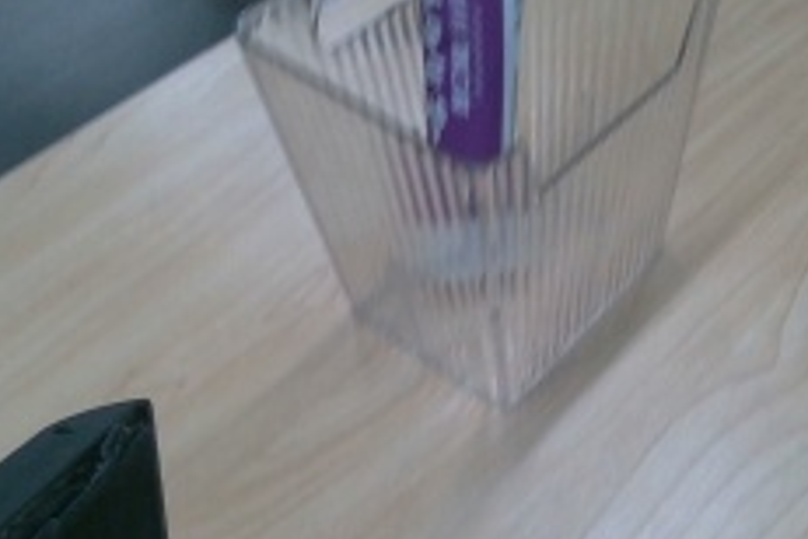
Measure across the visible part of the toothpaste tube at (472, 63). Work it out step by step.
Physical size ~ 2.9 cm
Edge pixels: (424, 63), (515, 63)
Size in the image = 515 - 424 = 91 px
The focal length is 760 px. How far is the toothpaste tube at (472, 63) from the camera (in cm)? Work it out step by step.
Distance from the camera = focal length * physical size / size in the image = 760 * 2.9 / 91 = 24.2 cm
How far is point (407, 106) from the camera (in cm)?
26.8
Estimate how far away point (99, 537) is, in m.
0.075
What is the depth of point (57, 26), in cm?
173.8
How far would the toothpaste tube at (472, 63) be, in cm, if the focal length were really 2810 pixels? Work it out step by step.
Distance from the camera = focal length * physical size / size in the image = 2810 * 2.9 / 91 = 89.5 cm
